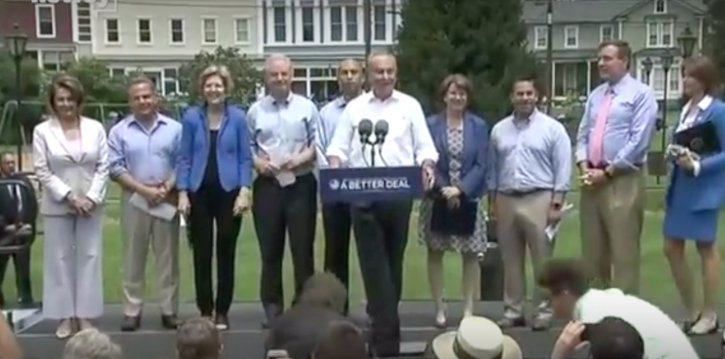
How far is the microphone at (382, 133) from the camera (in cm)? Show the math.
Edges: (382, 119), (380, 144)
Real size across the view ~ 13.2 cm
Apparent size = sqrt((382 - 380)**2 + (144 - 119)**2) = 25 px
Focal length ~ 1170 px
Distance = focal length * real size / apparent size = 1170 * 13.2 / 25 = 617.8 cm
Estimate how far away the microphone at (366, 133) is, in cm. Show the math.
Edges: (365, 119), (365, 144)
Real size across the view ~ 13.3 cm
Apparent size = 144 - 119 = 25 px
Distance = focal length * real size / apparent size = 1170 * 13.3 / 25 = 622.4 cm
